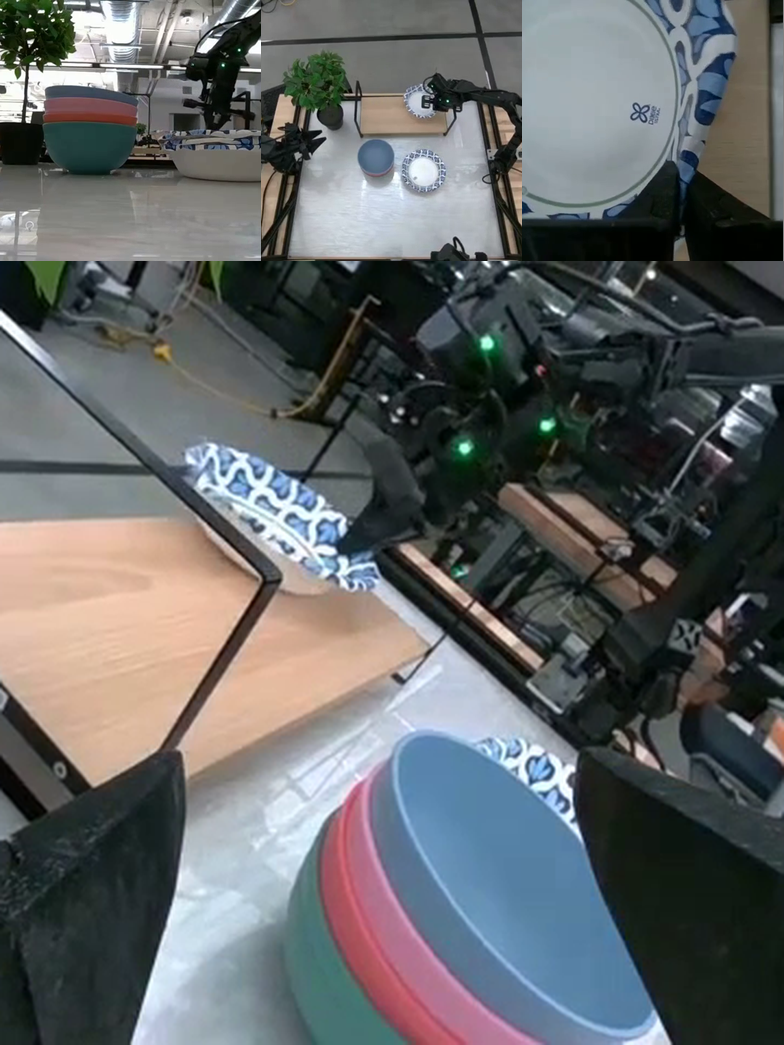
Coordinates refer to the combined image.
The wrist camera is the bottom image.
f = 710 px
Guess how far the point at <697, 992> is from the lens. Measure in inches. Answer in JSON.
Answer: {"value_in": 3.2}
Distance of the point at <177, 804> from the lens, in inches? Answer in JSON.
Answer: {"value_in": 3.9}
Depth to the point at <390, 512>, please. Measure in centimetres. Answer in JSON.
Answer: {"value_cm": 52.2}
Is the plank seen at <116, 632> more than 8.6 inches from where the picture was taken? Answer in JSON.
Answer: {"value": true}
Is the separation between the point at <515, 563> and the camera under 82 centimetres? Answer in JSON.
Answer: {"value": false}
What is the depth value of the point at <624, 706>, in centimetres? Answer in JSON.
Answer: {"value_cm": 76.8}
